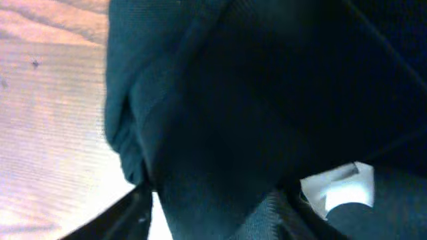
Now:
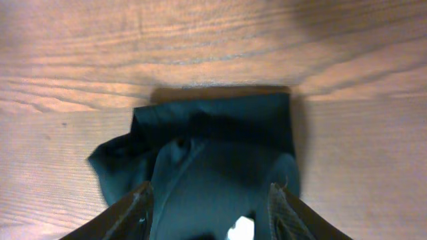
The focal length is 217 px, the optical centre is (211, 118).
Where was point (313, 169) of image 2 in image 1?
out of view
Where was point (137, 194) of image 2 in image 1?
on the gripper
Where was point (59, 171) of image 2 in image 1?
[24, 139]
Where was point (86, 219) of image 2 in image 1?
[66, 210]
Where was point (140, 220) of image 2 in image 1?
on the gripper
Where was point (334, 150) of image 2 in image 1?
out of view
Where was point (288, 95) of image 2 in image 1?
out of view
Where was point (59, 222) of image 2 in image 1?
[22, 209]
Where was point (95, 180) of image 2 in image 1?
[87, 159]
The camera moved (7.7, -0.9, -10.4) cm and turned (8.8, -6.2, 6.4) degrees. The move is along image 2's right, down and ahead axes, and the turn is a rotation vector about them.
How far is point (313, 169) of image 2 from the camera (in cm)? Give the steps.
Same point in image 1: out of view, so can't triangulate
Depth ≈ 22.2 cm
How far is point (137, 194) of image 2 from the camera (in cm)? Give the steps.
Same point in image 1: it moves with the camera, so can't triangulate
Depth ≈ 7.7 cm
